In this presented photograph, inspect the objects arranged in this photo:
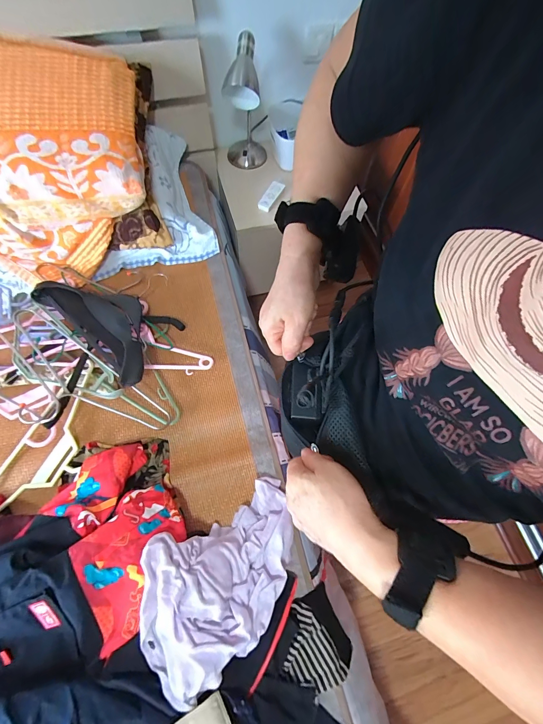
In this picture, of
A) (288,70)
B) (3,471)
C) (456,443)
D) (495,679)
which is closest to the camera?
(495,679)

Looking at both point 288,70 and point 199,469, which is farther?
point 288,70

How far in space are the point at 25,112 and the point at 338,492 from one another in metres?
0.957

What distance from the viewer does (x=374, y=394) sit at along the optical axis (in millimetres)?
332

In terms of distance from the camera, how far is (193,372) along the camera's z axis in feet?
2.459

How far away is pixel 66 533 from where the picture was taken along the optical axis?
1.759ft

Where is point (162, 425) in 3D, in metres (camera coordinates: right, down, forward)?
(-0.233, 0.135, 0.686)

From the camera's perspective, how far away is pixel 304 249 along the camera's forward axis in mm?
314

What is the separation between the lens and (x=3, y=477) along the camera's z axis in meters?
0.653

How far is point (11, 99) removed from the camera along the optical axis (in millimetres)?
676

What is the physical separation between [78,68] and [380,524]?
3.514ft

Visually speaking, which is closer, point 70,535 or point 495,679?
point 495,679

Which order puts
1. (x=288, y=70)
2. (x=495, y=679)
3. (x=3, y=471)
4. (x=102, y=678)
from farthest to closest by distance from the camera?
1. (x=288, y=70)
2. (x=3, y=471)
3. (x=102, y=678)
4. (x=495, y=679)

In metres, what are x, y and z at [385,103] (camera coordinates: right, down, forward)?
(0.084, -0.190, 0.236)

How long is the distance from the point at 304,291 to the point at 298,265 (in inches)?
1.03

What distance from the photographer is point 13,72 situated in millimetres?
678

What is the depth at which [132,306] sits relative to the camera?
77.9cm

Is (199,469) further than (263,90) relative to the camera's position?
No

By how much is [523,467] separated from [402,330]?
0.389ft

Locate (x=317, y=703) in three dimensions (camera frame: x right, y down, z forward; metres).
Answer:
(0.074, 0.556, 0.521)

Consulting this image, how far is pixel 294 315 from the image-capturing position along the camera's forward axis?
0.326 m

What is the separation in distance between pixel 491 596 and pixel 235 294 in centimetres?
77.5

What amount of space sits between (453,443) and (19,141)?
94.9 centimetres
